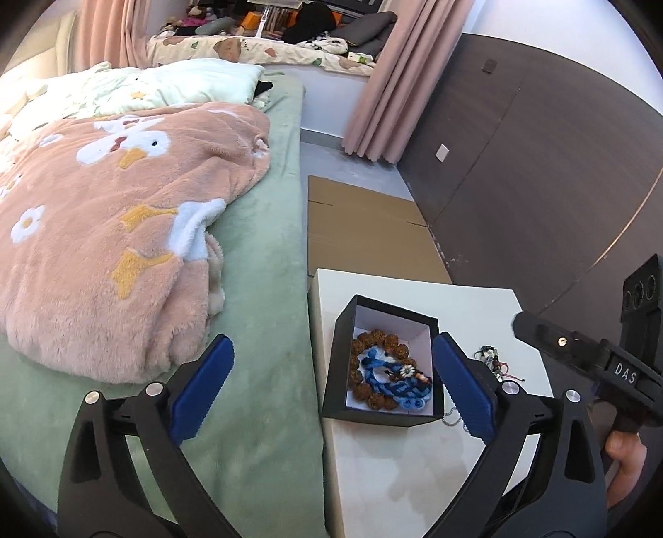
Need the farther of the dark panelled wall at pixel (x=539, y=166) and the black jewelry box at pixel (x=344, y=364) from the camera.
the dark panelled wall
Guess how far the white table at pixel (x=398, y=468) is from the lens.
about 7.9 inches
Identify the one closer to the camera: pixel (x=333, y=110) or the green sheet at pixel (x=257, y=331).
the green sheet at pixel (x=257, y=331)
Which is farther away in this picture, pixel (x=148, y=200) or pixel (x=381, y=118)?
pixel (x=381, y=118)
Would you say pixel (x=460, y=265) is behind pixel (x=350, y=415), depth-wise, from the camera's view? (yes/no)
yes
